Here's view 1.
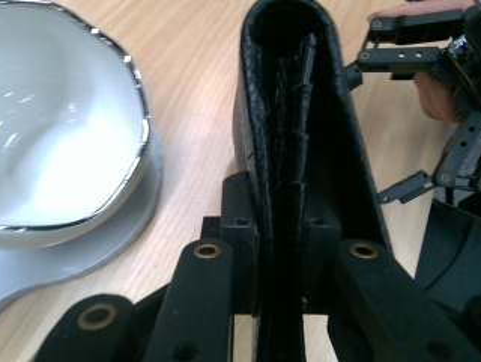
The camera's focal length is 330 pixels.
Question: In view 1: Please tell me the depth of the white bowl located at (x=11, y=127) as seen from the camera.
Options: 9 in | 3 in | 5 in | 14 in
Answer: 9 in

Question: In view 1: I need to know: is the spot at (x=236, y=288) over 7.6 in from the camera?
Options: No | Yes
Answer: No

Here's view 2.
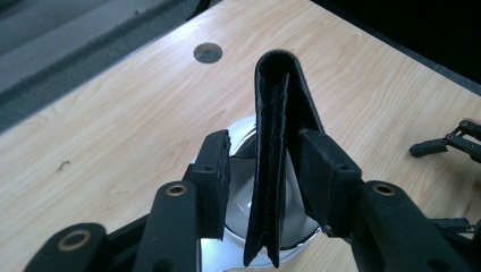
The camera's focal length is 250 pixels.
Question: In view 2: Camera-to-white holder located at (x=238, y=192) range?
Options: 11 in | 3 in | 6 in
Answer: 11 in

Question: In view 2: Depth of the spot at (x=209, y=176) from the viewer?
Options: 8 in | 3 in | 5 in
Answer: 3 in

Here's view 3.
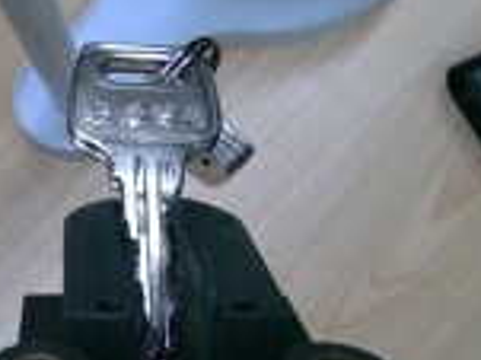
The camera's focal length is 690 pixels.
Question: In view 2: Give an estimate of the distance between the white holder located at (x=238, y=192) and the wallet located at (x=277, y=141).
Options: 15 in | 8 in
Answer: 8 in

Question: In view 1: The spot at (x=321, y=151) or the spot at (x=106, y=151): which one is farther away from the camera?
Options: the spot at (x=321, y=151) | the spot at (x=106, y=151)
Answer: the spot at (x=106, y=151)

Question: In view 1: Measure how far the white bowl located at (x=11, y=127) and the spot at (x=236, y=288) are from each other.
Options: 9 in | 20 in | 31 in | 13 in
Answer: 9 in

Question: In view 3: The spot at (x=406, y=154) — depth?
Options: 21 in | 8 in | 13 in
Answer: 13 in

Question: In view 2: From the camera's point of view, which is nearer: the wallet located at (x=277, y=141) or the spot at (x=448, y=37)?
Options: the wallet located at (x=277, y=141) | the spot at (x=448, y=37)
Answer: the wallet located at (x=277, y=141)

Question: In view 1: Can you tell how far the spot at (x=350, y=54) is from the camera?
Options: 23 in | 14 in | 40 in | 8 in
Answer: 14 in

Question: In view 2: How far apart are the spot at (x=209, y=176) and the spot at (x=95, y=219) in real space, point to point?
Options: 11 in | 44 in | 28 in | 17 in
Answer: 11 in

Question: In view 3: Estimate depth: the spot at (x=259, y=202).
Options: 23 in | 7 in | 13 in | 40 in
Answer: 13 in

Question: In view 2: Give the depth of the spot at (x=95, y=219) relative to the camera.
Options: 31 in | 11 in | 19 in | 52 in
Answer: 11 in

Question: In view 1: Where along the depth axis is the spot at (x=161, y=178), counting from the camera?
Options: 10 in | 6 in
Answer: 10 in

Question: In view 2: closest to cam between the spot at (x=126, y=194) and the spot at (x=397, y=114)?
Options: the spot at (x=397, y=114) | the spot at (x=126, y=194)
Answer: the spot at (x=126, y=194)

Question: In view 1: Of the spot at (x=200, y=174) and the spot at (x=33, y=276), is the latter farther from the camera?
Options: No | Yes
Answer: No

